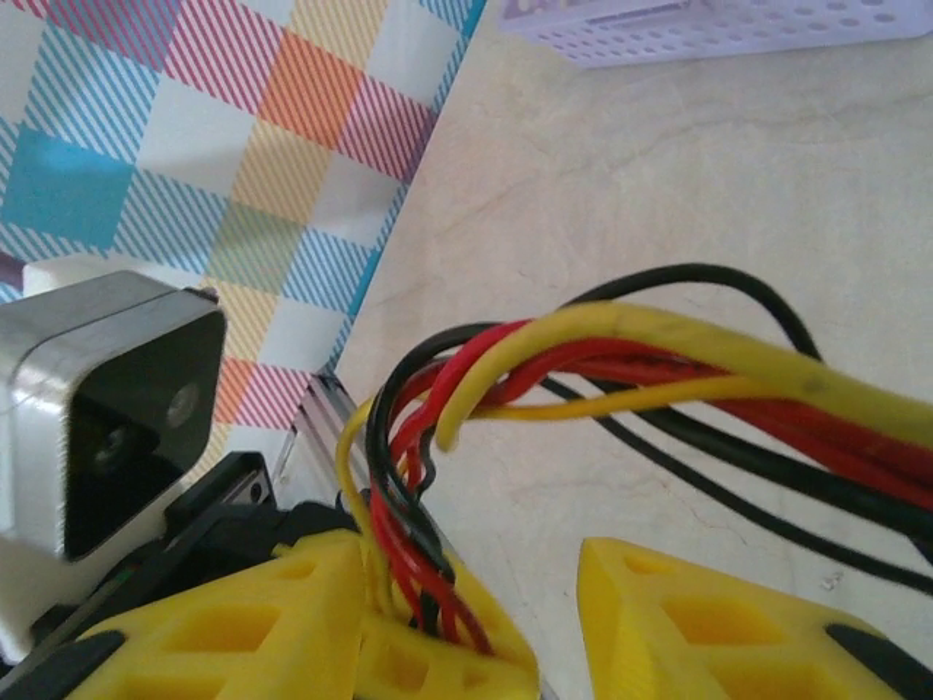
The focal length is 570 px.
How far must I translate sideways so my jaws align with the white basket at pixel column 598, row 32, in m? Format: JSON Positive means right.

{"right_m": 0.085}

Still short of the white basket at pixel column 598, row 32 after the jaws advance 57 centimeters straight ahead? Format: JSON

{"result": false}

